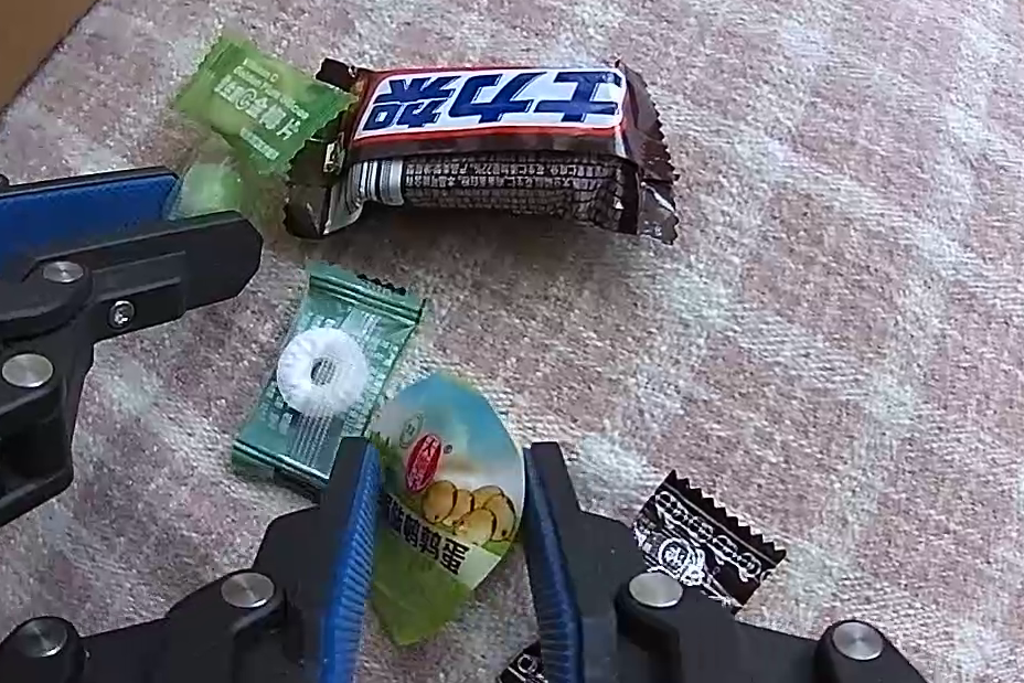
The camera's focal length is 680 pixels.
Q: How much is the width of the mint packet located at (259, 103), in centimetres? Digits only.
A: 2.2
Q: Camera-wise, the mint packet located at (259, 103) or the green packet located at (449, 461), which is closer?
A: green packet
Q: How long would a straight line from the green packet located at (449, 461) to the mint packet located at (259, 103) be, in centimetres? Digits only.
A: 8.8
